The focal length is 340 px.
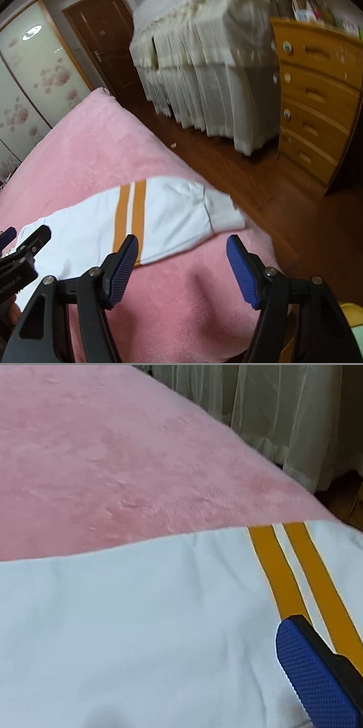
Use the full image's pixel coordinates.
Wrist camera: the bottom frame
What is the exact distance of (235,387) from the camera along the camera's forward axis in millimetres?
948

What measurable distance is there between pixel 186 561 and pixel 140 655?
0.241 feet

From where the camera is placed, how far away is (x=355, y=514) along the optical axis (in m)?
0.927

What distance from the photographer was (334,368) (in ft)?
2.147

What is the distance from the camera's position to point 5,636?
0.665 ft

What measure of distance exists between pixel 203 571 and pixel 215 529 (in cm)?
3.9

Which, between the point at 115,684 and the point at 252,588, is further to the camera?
the point at 252,588

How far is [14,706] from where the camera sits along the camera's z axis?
0.174 meters

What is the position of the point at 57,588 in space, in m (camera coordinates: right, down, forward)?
(-0.085, 0.030, 0.226)

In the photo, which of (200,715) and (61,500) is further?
(61,500)

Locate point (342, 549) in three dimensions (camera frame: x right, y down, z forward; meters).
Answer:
(0.123, 0.004, 0.239)

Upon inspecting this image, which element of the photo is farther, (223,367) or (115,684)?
(223,367)

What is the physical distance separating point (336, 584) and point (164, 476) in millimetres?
169

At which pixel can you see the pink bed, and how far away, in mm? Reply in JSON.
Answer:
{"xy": [21, 434], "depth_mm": 345}

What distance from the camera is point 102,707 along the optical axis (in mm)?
176

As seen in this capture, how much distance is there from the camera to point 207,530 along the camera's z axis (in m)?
0.254

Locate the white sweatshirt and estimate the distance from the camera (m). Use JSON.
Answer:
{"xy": [110, 644], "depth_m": 0.201}

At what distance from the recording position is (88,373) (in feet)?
1.402

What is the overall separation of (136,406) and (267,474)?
0.174 m
